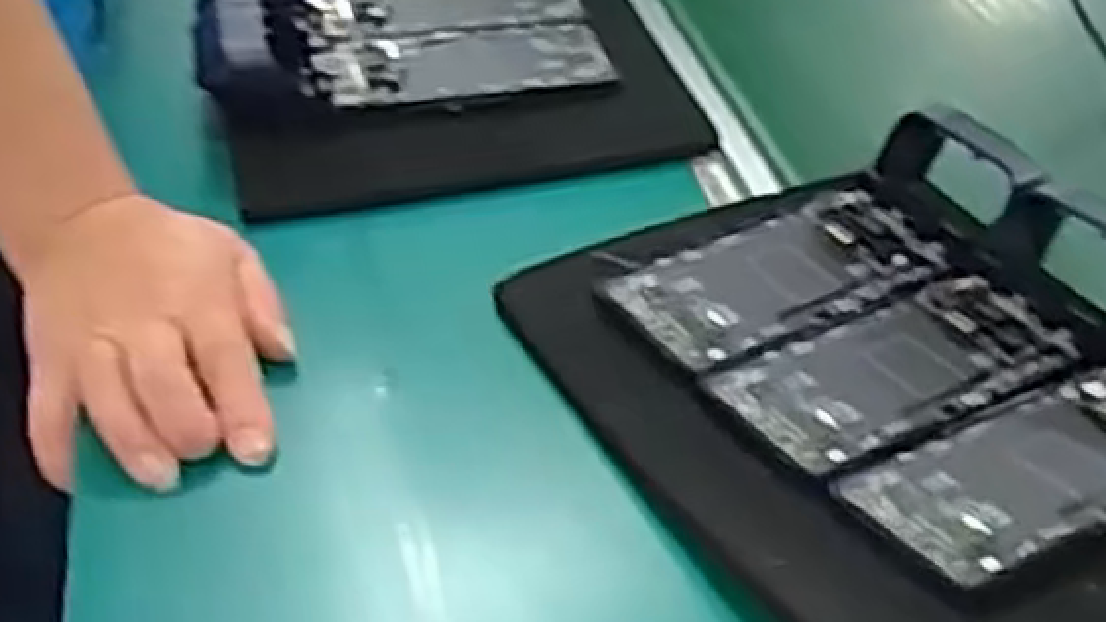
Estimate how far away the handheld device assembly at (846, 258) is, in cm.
65.8
